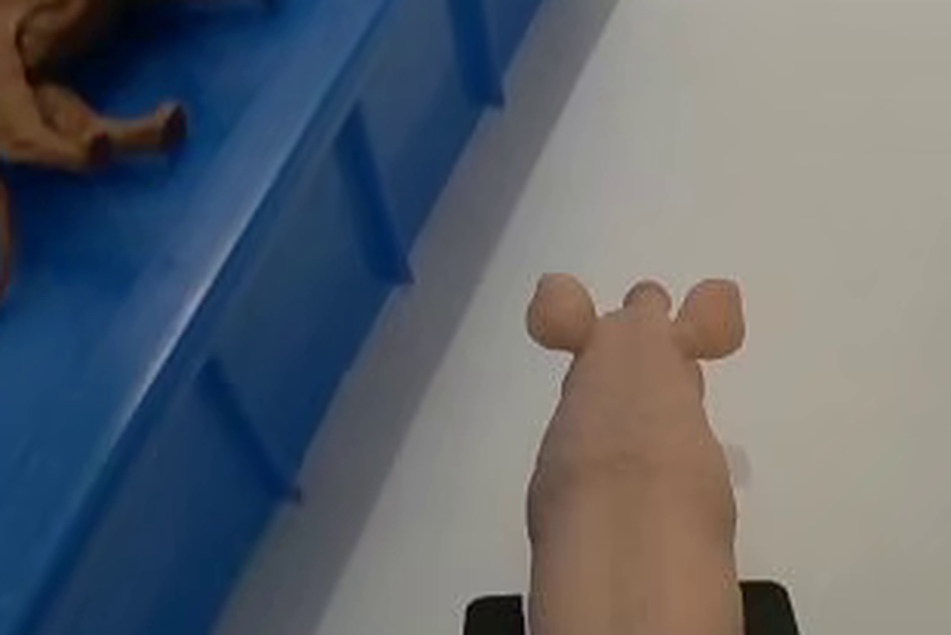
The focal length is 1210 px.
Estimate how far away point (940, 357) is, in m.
0.223
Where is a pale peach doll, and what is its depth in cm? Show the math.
Position in the image: (636, 477)
Opposite edges: (529, 579), (737, 579)
Apparent size = 737 − 529 = 208 px
Physical size ≈ 2.7 cm
Distance = focal length × physical size ÷ apparent size = 1210 × 2.7 ÷ 208 = 15.7 cm
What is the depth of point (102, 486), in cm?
13.6
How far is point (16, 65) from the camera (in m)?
0.228
